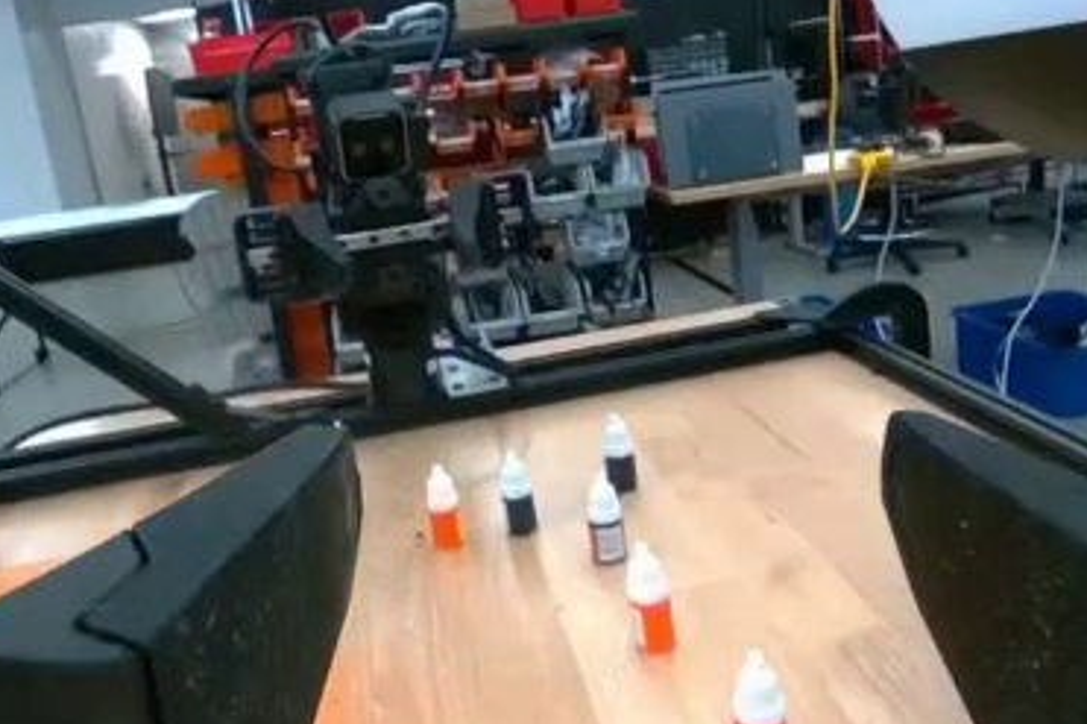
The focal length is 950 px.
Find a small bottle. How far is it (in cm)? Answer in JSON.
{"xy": [651, 599], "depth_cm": 43.0}
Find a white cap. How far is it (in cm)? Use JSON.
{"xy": [760, 710], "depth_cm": 33.7}
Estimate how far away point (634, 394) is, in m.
0.765
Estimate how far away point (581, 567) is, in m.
0.513
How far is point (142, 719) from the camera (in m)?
0.058
